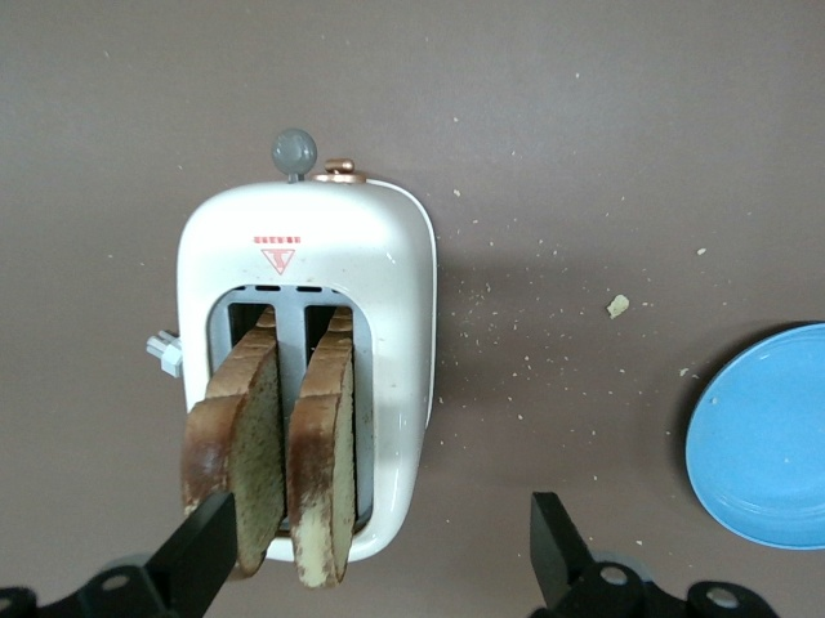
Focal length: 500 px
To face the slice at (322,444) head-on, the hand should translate 3 cm to the left and 1 cm up.
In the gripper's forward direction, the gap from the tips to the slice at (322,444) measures 4 cm.
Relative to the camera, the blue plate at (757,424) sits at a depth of 41 cm.
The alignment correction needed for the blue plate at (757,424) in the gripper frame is 29 cm to the right and 5 cm down.
